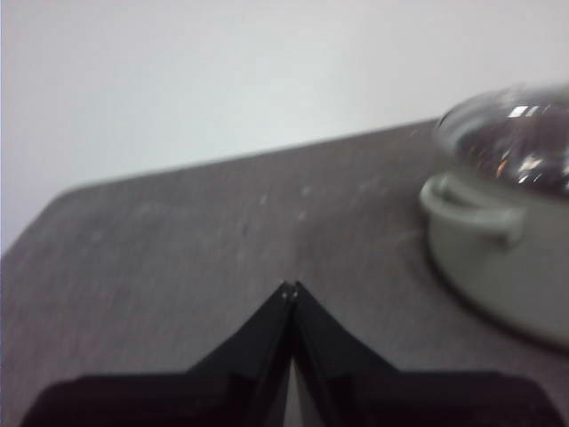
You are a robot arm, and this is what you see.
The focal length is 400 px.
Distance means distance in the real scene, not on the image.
[request] How far apart, point to point, are the point at (272, 211) and the point at (445, 153)?
[reply] 29.2 cm
[request] Find the depth of the point at (463, 286).
[reply] 33.4 cm
[request] For the log: distance between the pot at (498, 268) and the point at (249, 93)?
[reply] 55.2 cm
